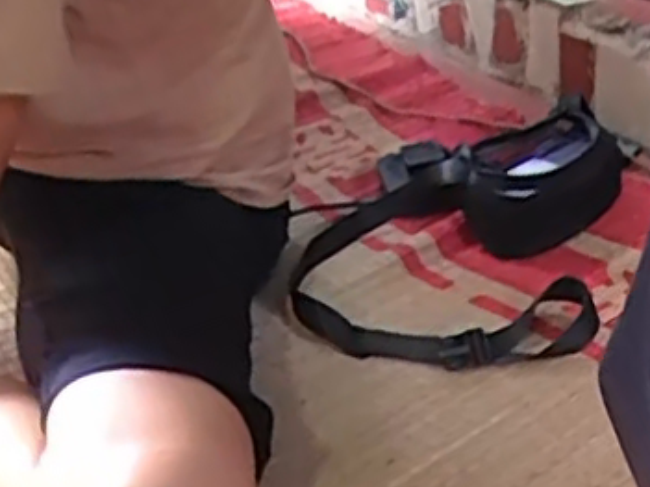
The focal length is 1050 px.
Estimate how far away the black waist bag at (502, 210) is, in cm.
97.1
